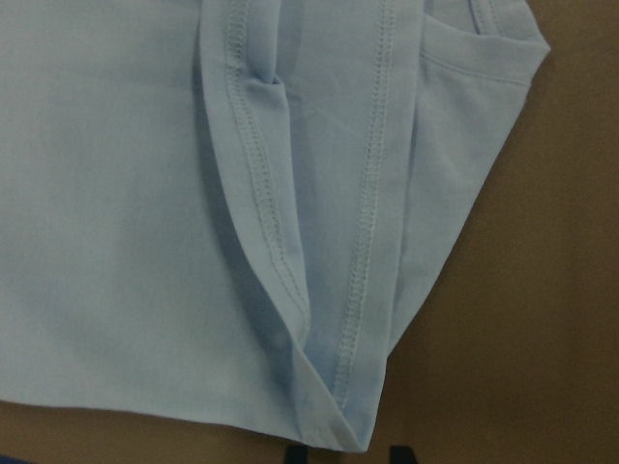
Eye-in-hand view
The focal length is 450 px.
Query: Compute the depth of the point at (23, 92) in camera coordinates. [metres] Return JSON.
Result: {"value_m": 0.201}
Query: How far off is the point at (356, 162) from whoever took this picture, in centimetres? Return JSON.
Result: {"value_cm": 19.6}
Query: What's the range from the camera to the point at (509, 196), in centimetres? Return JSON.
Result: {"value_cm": 19.4}
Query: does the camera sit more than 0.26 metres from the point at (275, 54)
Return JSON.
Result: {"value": false}
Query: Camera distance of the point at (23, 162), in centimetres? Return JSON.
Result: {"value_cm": 19.7}
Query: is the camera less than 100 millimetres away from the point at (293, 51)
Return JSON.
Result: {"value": false}
